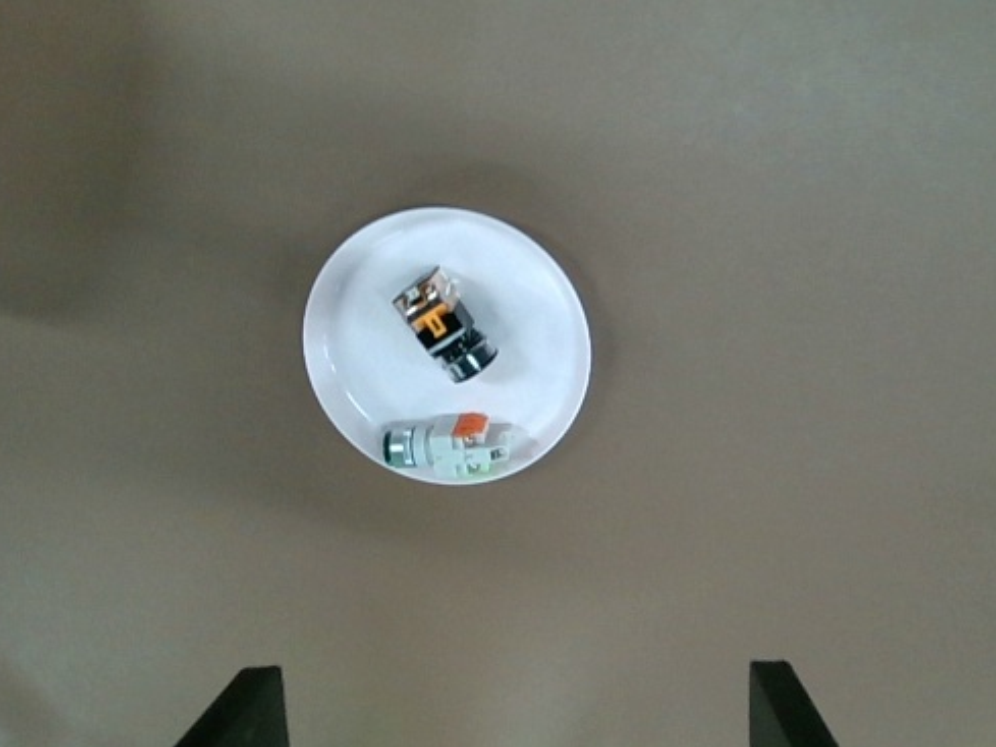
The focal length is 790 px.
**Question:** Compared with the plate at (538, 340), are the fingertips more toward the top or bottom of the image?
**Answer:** bottom

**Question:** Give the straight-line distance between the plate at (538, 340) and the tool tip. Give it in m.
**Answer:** 0.355

